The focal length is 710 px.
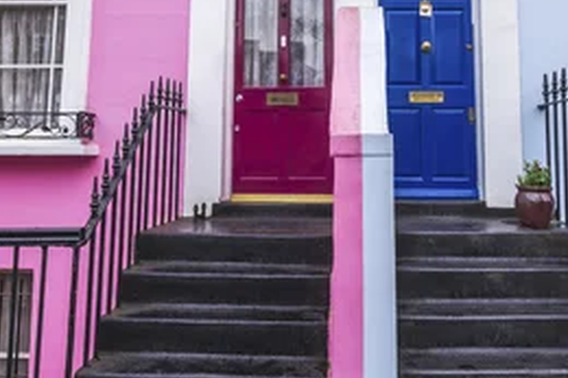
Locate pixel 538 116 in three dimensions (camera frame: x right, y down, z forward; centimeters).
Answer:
(212, -59, 574)

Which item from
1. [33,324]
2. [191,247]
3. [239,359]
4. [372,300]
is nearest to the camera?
[372,300]

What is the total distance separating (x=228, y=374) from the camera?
4086mm

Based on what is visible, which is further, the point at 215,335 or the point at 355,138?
the point at 215,335

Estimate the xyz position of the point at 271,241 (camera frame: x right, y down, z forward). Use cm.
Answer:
(-7, 34, 487)

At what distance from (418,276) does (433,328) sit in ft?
1.37

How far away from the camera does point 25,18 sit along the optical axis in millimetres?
6578

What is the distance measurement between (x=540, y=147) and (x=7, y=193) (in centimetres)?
439

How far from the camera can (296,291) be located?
179 inches

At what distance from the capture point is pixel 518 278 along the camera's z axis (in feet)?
14.7

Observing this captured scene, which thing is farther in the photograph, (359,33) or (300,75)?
(300,75)

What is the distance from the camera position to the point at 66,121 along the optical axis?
621 centimetres

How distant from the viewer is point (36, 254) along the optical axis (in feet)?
20.1

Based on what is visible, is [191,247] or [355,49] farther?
[191,247]

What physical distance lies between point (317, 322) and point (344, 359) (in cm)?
78

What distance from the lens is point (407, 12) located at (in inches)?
240

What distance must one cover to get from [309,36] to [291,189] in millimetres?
1369

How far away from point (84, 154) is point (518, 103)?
11.7 ft

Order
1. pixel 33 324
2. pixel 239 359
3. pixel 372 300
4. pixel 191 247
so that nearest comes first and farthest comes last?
pixel 372 300
pixel 239 359
pixel 191 247
pixel 33 324

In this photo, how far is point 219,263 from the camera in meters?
4.95

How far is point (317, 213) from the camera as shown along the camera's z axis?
232 inches

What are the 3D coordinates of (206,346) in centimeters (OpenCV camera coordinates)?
(-42, 88, 434)

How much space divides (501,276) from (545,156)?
5.46 ft
